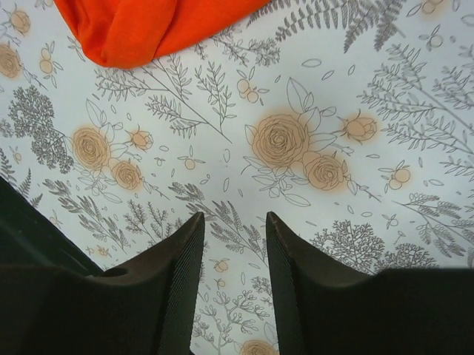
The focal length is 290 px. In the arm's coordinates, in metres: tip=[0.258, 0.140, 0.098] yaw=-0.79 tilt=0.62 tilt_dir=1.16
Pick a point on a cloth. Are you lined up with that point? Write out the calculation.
Cloth: pixel (122, 33)
Where the gripper would land if lowered straight down: (264, 173)
Error right in the picture: about -0.090 m
Error up in the picture: about 0.099 m
Picture right, in the arm's axes = (cos(yaw), sin(yaw)) = (cos(-0.79), sin(-0.79)) = (0.704, -0.710)
Picture up, in the arm's axes = (-sin(yaw), cos(yaw)) = (0.710, 0.704)
Move = error right * picture right + error up * picture up = -0.090 * (0.704, -0.710) + 0.099 * (0.710, 0.704) = (0.007, 0.134) m
Target = tip + move = (0.258, 0.140) + (0.007, 0.134) = (0.265, 0.274) m
Length of the move = sqrt(0.007^2 + 0.134^2) = 0.134 m
Lined up (within 0.02 m)? 0.134 >= 0.02, so no
